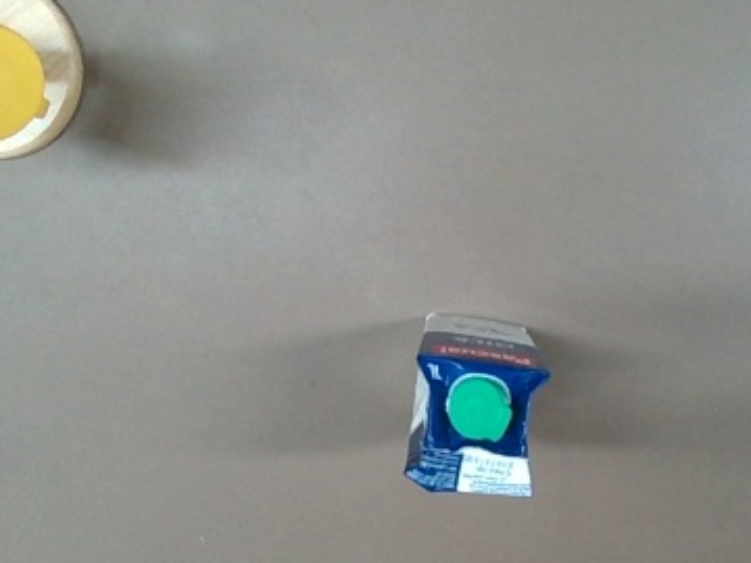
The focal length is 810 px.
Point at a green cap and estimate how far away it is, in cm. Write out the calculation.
Position in the image: (478, 397)
Edges: (447, 403), (511, 410)
Apparent span = sqrt((511 - 447)^2 + (410 - 403)^2) = 64 px
Actual span: about 3.3 cm
Depth = focal length * actual span / apparent span = 810 * 3.3 / 64 = 41.8 cm
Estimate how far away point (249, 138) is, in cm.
59.4
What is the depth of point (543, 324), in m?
0.613
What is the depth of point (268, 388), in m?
0.624
